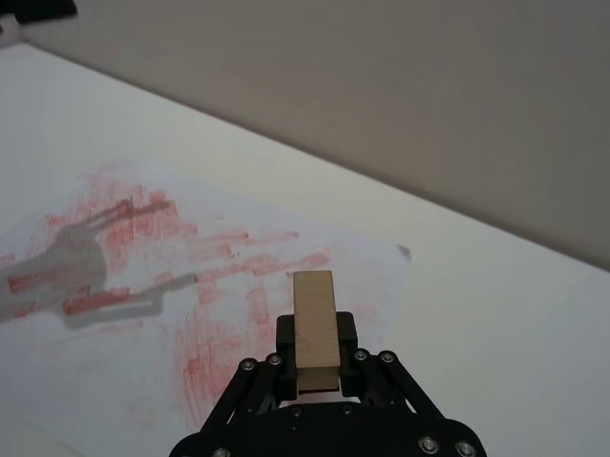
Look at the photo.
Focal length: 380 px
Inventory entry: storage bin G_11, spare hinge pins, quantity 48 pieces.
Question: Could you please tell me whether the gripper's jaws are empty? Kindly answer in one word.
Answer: No

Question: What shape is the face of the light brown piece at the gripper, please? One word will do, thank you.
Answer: Rectangular

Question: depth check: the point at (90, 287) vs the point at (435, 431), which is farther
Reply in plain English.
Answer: I think the point at (90, 287).

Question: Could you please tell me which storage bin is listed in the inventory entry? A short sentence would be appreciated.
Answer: The storage bin listed is G_11.

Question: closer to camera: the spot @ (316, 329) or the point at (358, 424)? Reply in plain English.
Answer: Closer: the point at (358, 424)

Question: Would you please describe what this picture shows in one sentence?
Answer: A black gripper holds a light brown wooden block over a white surface with a sheet of paper covered in red smudges and streaks, with a shadow falling across the left side.

